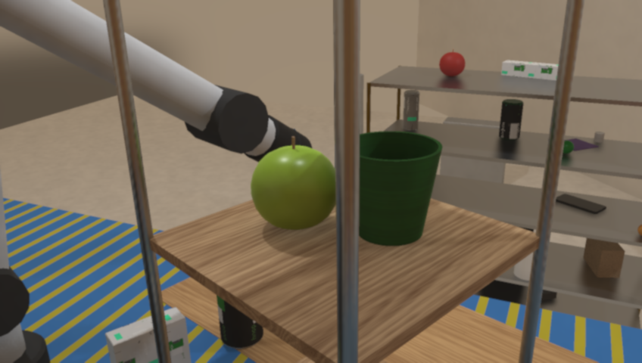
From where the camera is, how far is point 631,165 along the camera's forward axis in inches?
61.92

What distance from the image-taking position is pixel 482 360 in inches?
25.80

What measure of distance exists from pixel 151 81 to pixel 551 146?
414mm

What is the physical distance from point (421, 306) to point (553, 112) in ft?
0.59

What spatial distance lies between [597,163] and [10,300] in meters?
1.51

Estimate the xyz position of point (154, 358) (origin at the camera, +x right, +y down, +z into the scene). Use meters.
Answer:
(-0.186, 0.197, 0.626)

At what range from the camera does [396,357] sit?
0.66m

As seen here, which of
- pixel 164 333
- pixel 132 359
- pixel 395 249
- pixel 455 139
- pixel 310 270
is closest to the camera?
pixel 310 270

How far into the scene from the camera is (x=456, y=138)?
185.1 cm

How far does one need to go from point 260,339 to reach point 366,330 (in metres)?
0.38

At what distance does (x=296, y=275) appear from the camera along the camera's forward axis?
1.323 ft

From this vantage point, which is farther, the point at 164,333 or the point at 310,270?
the point at 164,333

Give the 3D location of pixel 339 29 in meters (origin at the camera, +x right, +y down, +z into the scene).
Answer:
(0.008, -0.065, 0.237)

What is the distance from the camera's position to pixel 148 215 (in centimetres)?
45.4

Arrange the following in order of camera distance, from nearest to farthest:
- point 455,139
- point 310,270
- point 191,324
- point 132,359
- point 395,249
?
1. point 310,270
2. point 395,249
3. point 132,359
4. point 191,324
5. point 455,139

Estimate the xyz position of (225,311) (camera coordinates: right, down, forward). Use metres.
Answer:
(-0.112, 0.153, 0.662)

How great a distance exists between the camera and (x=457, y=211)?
0.50 meters

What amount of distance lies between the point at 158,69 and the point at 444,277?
1.282 ft

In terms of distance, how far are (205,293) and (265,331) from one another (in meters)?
0.13

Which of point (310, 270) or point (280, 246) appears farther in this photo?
point (280, 246)

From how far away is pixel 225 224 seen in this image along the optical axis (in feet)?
1.59

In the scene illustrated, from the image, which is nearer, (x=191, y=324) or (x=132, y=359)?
(x=132, y=359)

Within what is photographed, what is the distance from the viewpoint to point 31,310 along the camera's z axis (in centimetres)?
77.0
